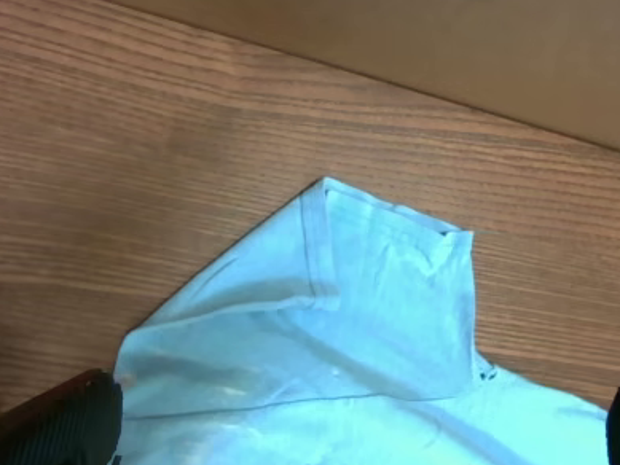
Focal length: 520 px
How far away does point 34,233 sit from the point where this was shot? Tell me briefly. From the lens, point 34,233 is about 11.6 inches away.
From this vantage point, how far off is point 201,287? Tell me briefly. From where the picture was taken, point 201,287 is about 12.0 inches away.
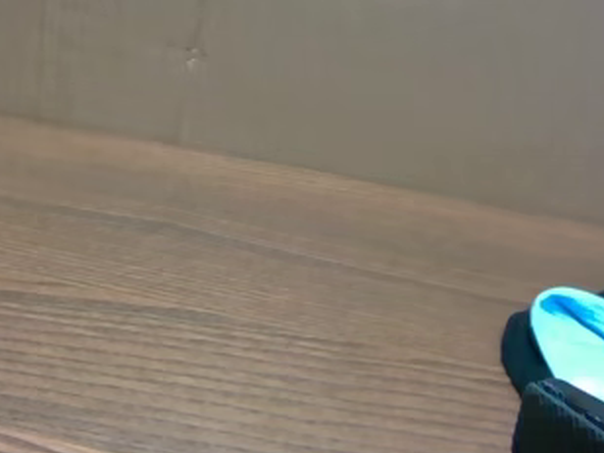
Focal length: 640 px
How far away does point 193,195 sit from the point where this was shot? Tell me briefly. From the lens, point 193,195 is about 21.5 inches away.
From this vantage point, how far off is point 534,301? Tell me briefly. From where the picture was taken, point 534,301 is about 19.9 inches away.
